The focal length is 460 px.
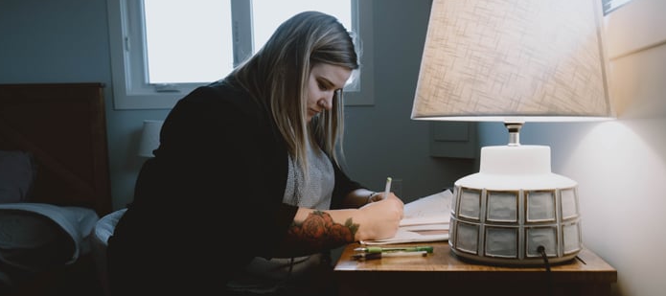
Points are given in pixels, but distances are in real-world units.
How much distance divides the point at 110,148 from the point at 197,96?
1857 millimetres

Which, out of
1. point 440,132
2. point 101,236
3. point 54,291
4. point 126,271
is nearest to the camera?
point 126,271

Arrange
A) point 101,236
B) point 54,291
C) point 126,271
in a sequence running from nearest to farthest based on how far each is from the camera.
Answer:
point 126,271, point 101,236, point 54,291

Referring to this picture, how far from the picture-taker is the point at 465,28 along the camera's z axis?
61 cm

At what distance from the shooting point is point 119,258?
0.98m

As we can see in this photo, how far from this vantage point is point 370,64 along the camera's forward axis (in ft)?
7.92

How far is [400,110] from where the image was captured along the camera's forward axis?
95.9 inches

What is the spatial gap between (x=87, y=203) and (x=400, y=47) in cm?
182

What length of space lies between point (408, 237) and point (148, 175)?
560 mm

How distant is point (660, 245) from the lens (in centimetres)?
58

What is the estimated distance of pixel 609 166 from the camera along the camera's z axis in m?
0.70

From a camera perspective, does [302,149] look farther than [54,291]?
No

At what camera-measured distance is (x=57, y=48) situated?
248 cm

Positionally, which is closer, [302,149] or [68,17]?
[302,149]

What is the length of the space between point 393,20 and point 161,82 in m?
1.32

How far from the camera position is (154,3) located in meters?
2.54

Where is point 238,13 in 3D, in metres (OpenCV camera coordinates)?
(-0.51, -0.72, 2.48)

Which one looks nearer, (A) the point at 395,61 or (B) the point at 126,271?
(B) the point at 126,271

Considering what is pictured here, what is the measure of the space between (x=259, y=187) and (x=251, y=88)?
0.28 m

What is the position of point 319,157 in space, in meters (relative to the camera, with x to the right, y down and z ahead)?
(-0.04, 0.03, 1.31)

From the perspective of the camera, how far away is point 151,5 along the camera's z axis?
254 cm

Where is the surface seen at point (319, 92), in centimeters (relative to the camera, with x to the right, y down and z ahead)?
(-3, -14, 114)

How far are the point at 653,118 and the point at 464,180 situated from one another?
254 millimetres
